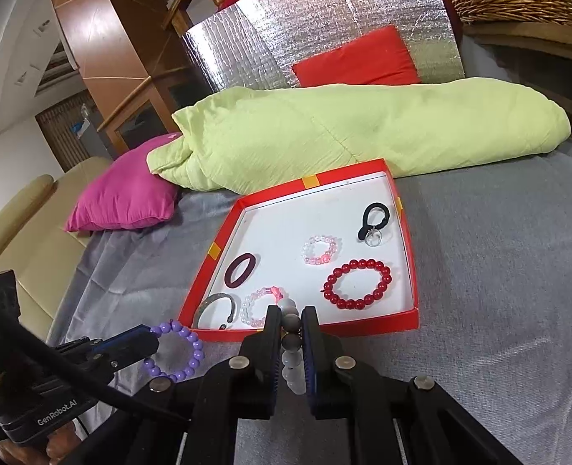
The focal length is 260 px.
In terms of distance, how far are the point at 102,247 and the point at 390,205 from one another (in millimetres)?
748

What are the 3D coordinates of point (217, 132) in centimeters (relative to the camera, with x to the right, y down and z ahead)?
(-13.1, -19.3, 45.6)

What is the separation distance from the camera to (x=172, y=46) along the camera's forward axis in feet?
2.73

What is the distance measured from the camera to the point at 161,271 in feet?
1.48

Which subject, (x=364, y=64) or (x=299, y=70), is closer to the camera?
(x=364, y=64)

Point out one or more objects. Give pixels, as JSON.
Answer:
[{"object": "purple bead bracelet", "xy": [175, 350]}]

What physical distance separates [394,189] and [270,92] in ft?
1.37

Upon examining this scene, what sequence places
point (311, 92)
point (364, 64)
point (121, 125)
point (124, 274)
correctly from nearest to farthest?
1. point (311, 92)
2. point (124, 274)
3. point (364, 64)
4. point (121, 125)

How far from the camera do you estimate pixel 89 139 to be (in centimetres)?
317.3

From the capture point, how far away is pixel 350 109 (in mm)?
363

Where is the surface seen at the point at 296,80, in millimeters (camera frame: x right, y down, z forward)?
(37, -581, 858)

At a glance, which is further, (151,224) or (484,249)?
(151,224)

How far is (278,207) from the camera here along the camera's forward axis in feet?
1.41

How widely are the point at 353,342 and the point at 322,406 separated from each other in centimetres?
15.0

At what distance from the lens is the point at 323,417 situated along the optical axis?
66 mm

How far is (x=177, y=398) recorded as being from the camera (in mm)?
63

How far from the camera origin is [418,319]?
0.19 metres

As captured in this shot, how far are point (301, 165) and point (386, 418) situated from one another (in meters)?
0.40
